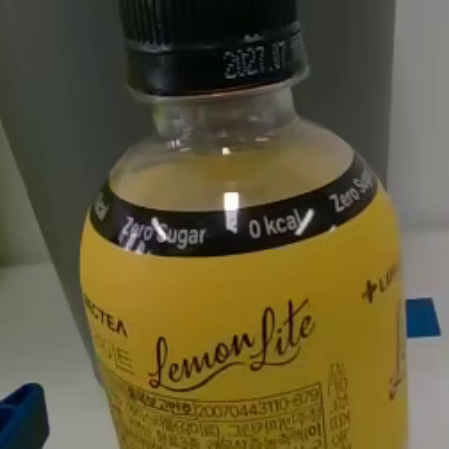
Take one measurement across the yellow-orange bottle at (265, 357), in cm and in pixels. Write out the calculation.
Actual size ≈ 5.6 cm
Edge pixels: (99, 367), (403, 349)
Apparent size = √((403 - 99)² + (367 - 349)²) = 305 px
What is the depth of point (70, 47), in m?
0.237
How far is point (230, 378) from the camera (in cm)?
11.4
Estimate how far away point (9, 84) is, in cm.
26.4
